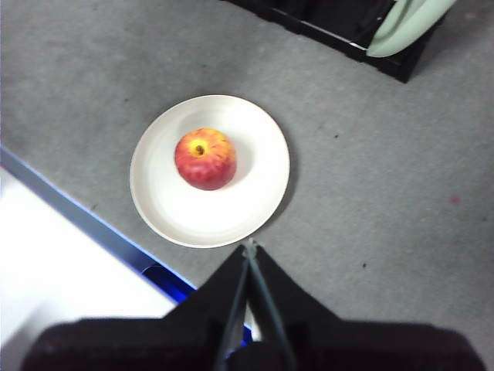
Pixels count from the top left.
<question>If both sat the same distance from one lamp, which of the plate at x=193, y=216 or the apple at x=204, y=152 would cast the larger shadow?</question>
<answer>The plate</answer>
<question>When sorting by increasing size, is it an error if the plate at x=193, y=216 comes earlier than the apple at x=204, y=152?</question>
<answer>Yes</answer>
